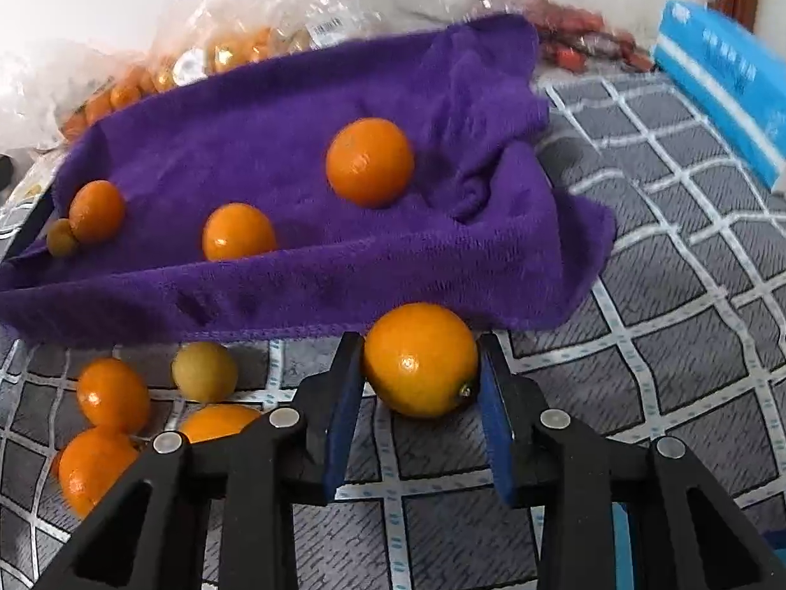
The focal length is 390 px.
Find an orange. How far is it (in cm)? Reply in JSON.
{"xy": [420, 367], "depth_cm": 9.9}
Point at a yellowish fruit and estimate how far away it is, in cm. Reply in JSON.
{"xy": [204, 373], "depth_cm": 11.7}
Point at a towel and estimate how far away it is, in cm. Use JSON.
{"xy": [285, 169], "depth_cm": 20.9}
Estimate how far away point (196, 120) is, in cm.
26.7
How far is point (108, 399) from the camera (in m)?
0.102
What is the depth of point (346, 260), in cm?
12.1
